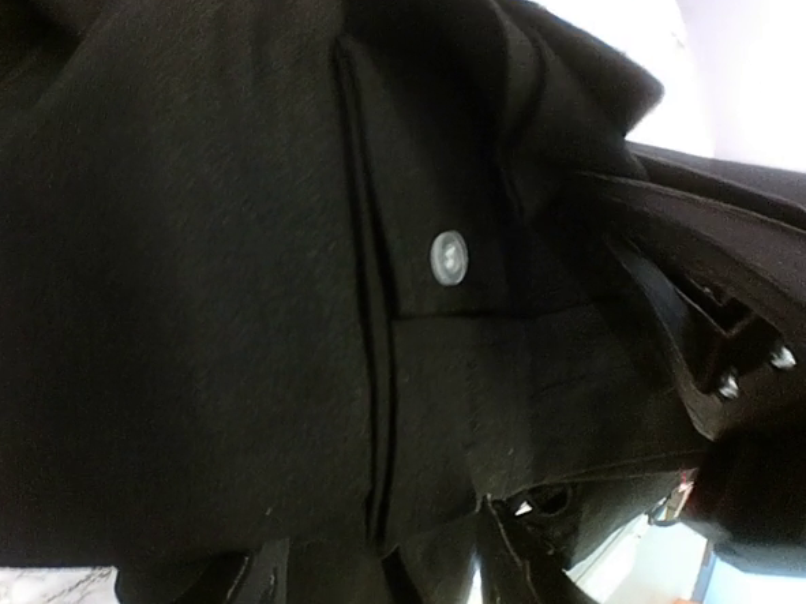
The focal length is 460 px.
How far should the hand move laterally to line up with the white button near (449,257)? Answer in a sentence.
The sideways correction needed to align the end effector with the white button near (449,257) is 1.4 cm right.
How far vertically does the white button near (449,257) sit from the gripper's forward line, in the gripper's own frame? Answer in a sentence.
Aligning the fingers with the white button near (449,257), as seen in the wrist camera, takes a vertical move of 5.2 cm up.
